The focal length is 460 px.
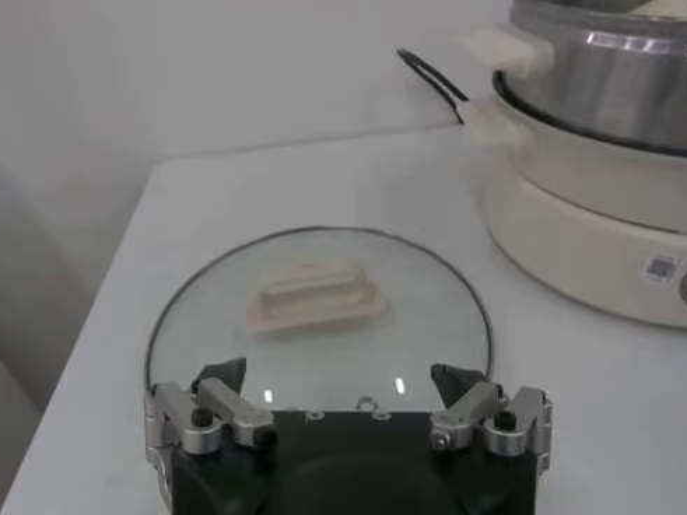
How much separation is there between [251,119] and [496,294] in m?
0.41

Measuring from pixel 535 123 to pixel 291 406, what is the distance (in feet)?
0.88

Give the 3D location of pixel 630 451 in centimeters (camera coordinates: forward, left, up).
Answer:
(29.3, -17.6, -12.0)

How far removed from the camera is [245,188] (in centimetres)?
57.0

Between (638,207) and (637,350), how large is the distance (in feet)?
0.36

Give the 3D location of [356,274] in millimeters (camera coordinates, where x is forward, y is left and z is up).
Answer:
(348, -9, -13)

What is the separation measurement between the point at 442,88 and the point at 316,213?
10.93 inches

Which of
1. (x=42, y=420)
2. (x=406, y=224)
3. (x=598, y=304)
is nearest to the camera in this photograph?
(x=42, y=420)

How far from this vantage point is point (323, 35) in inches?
22.81

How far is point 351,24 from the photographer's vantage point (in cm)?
57.7

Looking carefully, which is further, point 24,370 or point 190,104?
point 24,370

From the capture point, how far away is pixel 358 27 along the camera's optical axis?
57.9 centimetres

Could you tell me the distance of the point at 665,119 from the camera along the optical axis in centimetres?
28.8

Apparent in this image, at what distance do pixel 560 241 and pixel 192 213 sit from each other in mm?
387

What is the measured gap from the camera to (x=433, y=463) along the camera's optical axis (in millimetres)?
141

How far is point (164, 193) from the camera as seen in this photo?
57.7 cm

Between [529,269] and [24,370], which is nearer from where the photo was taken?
[529,269]

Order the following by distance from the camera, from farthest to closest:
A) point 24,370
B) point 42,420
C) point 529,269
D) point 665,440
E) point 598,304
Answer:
point 24,370 > point 529,269 > point 598,304 > point 42,420 > point 665,440

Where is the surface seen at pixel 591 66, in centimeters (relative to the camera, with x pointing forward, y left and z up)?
(30.1, -15.5, 12.0)

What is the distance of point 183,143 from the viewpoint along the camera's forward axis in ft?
2.08

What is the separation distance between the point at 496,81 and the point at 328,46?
10.49 inches

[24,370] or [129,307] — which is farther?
[24,370]

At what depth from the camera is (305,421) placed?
15.8 cm
